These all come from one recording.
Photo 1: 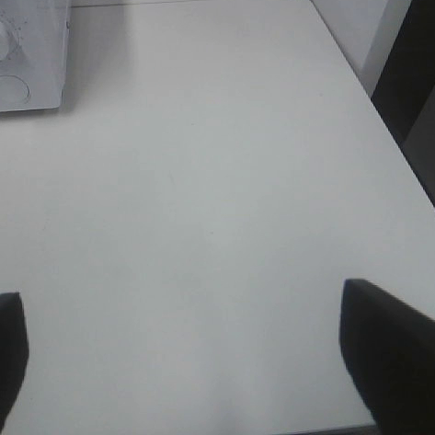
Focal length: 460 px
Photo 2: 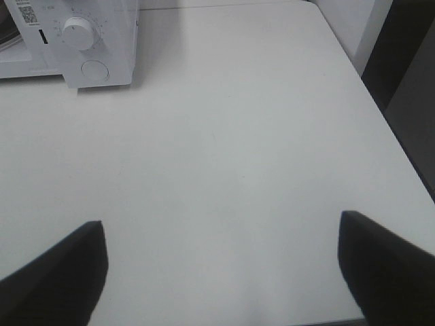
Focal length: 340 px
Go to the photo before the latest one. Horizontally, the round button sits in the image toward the left.
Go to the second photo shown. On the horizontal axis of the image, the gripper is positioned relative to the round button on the right.
